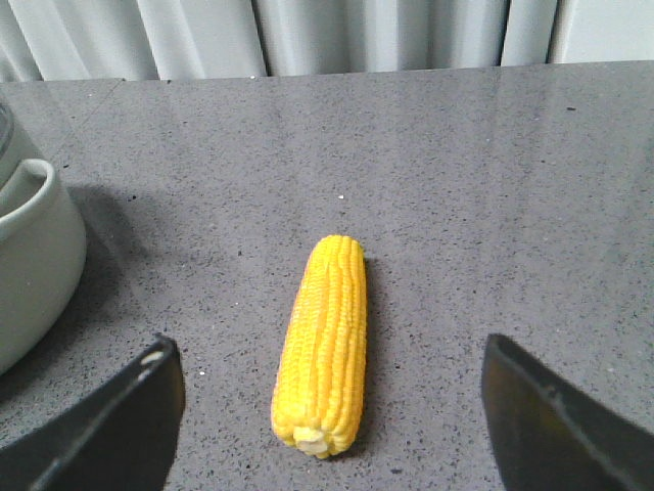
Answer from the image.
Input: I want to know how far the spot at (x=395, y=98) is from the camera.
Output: 593 millimetres
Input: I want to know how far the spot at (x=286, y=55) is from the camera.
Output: 659 millimetres
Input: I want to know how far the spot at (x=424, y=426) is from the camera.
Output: 301 millimetres
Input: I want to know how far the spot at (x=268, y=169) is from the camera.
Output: 515 millimetres
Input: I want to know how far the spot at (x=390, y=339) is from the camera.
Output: 348 millimetres
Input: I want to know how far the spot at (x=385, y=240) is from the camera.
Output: 420 millimetres
